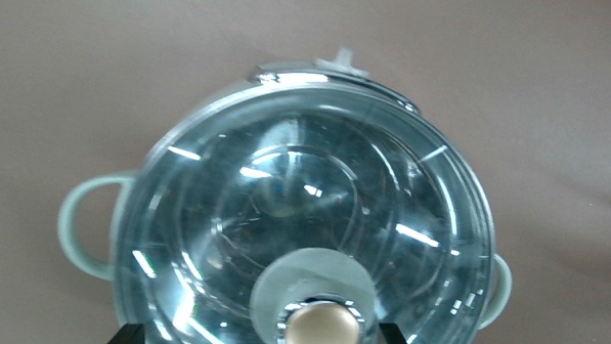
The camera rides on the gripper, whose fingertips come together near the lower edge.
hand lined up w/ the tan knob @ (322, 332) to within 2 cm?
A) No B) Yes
A
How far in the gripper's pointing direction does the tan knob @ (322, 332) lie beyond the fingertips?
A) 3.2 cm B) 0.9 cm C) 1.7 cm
A
